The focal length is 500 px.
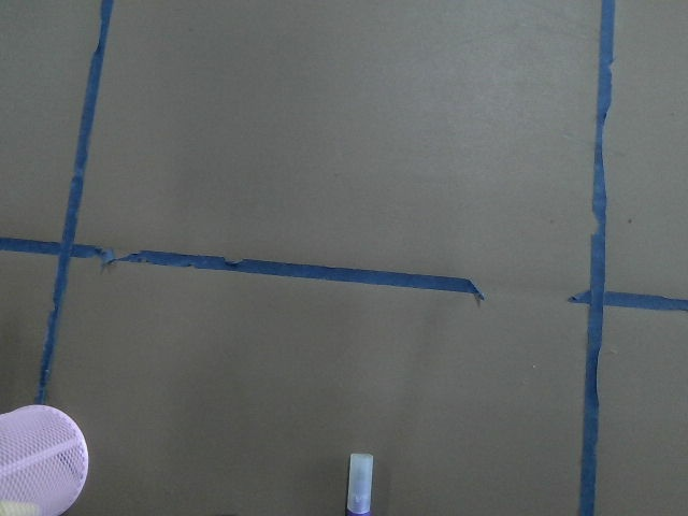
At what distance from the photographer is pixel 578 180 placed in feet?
1.201

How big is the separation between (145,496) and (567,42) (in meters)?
0.460

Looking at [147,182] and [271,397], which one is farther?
[147,182]

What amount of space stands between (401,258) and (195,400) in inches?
7.21

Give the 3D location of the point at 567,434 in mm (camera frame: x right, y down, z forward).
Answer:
(153, 124, 343)

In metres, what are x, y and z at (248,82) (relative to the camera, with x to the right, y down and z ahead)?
(-0.076, -0.138, 0.393)

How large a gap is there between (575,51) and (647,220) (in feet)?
0.458

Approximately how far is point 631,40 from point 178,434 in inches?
17.69

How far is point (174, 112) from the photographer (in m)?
0.394

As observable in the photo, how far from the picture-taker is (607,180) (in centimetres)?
36.5

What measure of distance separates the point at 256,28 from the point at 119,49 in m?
0.113

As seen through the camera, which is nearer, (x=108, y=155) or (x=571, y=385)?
(x=571, y=385)

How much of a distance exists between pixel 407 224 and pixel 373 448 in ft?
0.535

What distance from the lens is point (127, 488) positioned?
357 millimetres

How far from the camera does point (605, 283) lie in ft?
1.166

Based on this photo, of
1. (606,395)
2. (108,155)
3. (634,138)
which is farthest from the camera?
(108,155)

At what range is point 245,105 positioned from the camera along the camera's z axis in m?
0.391

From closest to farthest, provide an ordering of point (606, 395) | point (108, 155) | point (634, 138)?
point (606, 395) → point (634, 138) → point (108, 155)

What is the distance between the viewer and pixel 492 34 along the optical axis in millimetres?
385

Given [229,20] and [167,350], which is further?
[229,20]

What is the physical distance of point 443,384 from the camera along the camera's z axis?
0.353m

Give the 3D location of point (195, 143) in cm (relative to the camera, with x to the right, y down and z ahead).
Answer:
(-11.8, -8.8, 38.9)

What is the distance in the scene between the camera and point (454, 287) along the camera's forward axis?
362mm
